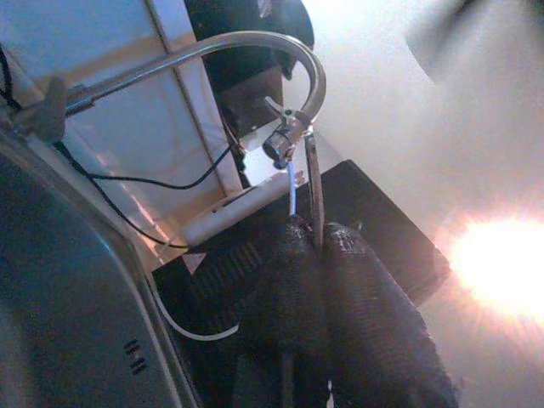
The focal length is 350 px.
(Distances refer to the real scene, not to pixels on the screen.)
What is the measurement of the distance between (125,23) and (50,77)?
0.105m

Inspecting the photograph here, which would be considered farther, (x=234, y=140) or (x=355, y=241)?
(x=234, y=140)

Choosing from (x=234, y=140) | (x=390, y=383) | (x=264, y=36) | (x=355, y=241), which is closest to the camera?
(x=390, y=383)

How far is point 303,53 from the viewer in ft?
1.182

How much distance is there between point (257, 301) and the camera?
0.223ft

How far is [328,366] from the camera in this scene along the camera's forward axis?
0.203 ft

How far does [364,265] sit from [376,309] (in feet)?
0.038

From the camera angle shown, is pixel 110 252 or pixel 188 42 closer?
pixel 188 42

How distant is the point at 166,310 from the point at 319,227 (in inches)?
20.51

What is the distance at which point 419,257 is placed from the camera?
56.6 centimetres

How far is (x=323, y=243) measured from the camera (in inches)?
3.34

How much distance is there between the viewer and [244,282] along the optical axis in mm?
555

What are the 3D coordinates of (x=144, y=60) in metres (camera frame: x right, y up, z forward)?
(-0.164, 0.179, 0.422)

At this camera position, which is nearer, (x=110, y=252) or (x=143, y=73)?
(x=143, y=73)

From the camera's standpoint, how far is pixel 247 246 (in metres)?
0.579

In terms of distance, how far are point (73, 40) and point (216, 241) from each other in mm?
349

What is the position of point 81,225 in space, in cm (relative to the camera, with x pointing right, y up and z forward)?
(-27.1, -2.8, 47.3)

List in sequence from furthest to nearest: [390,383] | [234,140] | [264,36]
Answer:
[234,140], [264,36], [390,383]

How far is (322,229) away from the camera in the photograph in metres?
0.089

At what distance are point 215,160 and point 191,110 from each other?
11.8cm

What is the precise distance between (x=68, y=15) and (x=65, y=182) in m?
0.204

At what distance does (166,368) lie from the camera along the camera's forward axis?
456 millimetres

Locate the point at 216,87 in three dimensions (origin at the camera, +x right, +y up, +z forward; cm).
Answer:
(-8.8, 17.4, 50.2)
